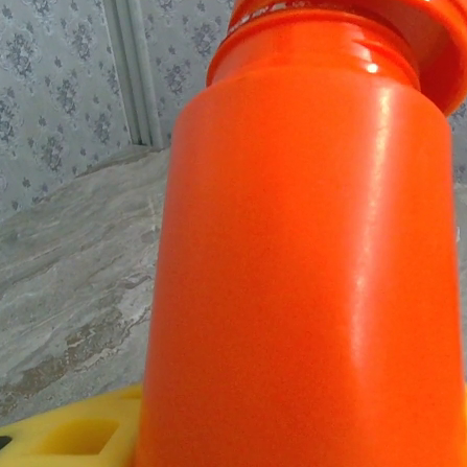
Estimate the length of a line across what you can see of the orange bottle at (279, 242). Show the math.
True span ≈ 4.4 cm
Endpoints: (161, 240), (455, 246)
Apparent span = sqrt((455 - 161)^2 + (246 - 240)^2) = 294 px
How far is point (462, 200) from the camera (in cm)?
55.2
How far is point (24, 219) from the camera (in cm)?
49.1
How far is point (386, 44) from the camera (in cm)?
6.9
